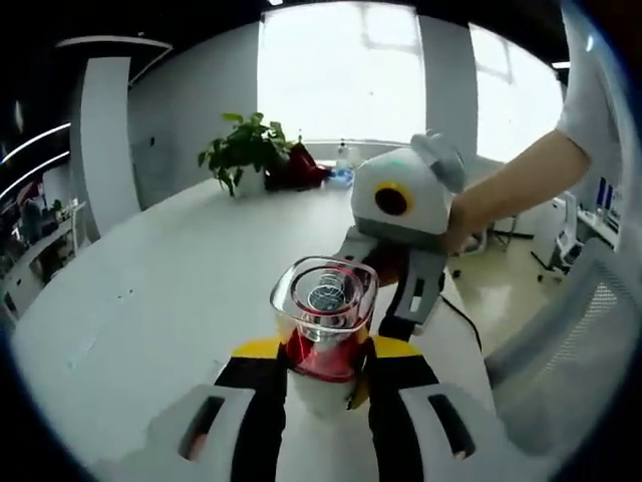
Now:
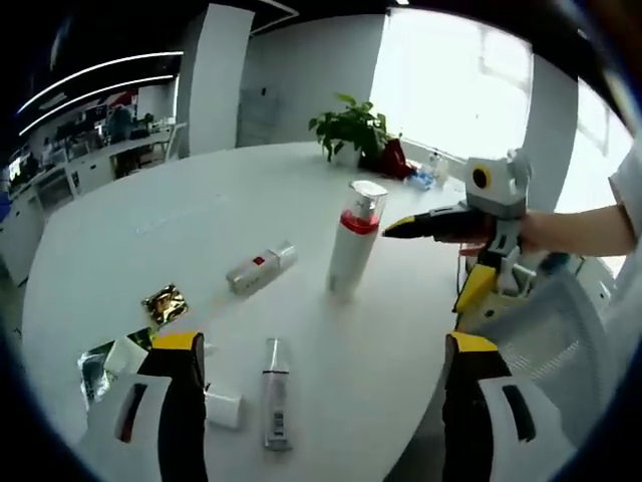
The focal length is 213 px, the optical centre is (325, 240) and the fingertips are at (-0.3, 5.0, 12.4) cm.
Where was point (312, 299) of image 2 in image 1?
[293, 433]
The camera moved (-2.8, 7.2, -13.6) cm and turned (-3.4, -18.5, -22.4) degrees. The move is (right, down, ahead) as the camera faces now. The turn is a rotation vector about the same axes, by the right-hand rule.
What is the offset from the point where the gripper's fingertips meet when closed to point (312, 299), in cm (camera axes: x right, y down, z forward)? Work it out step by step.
Match in image 1: (293, 433)
Lens distortion: too large to triangulate
Depth by eye ≈ 29.4 cm
Right of the camera ≈ -1.8 cm
Down from the camera ≈ 8.4 cm
Offset = (right, down, depth) - fingertips = (-1.8, 8.4, 29.4) - (-0.3, 5.0, 12.4) = (-1.5, 3.4, 17.0) cm
If I closed now, would that point be between the fingertips? no
